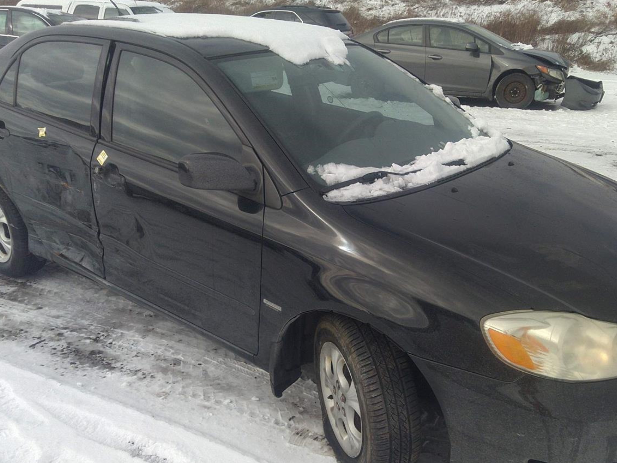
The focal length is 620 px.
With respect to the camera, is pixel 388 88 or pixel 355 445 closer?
pixel 355 445

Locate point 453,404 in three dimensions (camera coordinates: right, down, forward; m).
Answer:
(0.50, 0.60, 2.14)

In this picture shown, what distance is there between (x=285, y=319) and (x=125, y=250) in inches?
43.5

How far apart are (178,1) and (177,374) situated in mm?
31607

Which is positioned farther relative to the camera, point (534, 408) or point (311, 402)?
point (311, 402)

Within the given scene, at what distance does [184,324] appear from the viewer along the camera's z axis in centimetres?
309

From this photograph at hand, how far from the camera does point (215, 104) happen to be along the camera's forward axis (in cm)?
278

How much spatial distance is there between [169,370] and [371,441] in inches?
53.2

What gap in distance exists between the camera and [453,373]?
2.10m

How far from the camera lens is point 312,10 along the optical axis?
51.6ft

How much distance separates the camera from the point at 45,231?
374cm

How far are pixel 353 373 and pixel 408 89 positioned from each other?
1.85 meters

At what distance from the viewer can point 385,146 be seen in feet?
9.63

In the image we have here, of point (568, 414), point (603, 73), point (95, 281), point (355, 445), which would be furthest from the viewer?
point (603, 73)

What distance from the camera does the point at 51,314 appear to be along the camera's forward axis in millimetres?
3850

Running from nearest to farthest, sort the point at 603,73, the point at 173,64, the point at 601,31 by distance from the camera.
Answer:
the point at 173,64
the point at 603,73
the point at 601,31

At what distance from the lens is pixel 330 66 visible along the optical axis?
10.8 ft

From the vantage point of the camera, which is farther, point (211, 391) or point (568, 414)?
point (211, 391)

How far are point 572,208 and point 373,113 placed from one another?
1044 millimetres

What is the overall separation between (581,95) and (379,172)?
8.67 metres

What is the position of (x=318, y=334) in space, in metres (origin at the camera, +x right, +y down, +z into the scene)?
(0.04, 0.42, 2.54)

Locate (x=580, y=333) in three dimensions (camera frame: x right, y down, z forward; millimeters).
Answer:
(898, 338, 2037)

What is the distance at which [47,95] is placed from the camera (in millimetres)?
3613
